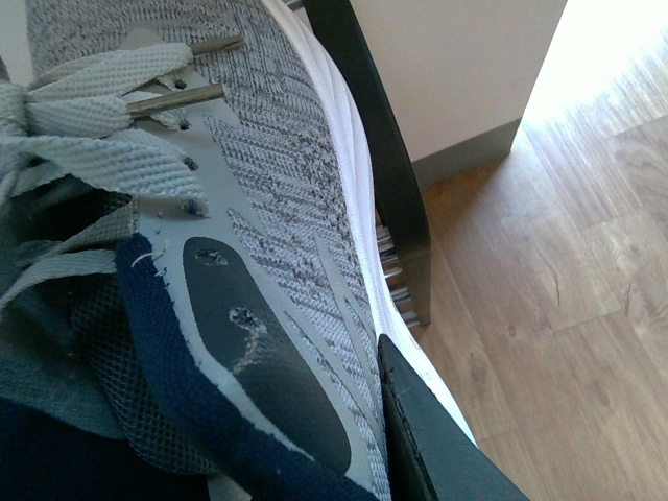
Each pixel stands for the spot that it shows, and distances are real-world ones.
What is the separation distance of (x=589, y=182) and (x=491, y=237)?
0.185m

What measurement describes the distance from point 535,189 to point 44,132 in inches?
30.12

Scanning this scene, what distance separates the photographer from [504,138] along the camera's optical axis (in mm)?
676

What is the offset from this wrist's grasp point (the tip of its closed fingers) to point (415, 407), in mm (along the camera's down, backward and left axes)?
(4, 27, -6)

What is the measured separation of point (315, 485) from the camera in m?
0.053

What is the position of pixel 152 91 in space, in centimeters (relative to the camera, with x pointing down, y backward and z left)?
(-3.6, -9.1, 4.0)

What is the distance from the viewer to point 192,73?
9.7 centimetres

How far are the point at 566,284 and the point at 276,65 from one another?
2.287 feet

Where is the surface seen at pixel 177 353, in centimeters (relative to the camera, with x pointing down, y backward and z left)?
(1.3, -5.4, 2.1)

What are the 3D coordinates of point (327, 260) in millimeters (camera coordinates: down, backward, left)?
(1, -86, 2)

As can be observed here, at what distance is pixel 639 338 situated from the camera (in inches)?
24.86

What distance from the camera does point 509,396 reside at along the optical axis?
0.661 metres

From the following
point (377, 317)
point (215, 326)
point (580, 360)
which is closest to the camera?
point (215, 326)

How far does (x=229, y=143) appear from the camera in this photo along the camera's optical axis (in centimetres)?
8.8

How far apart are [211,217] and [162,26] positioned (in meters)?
0.067

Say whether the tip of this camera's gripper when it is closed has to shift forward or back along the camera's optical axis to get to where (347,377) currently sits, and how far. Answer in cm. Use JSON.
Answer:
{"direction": "back", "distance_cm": 2.7}

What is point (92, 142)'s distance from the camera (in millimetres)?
68

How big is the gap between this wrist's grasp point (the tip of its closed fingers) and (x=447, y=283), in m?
0.649

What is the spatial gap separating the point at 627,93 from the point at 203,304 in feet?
2.918

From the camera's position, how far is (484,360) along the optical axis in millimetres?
681

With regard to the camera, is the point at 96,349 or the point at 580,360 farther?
the point at 580,360

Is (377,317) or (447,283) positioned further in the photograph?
(447,283)

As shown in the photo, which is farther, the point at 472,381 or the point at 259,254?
the point at 472,381

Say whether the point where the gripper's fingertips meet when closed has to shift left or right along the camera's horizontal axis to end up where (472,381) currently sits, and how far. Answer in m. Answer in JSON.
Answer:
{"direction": "right", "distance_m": 0.217}

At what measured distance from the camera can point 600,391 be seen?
2.071 ft

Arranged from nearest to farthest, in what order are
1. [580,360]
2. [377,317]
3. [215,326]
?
[215,326]
[377,317]
[580,360]
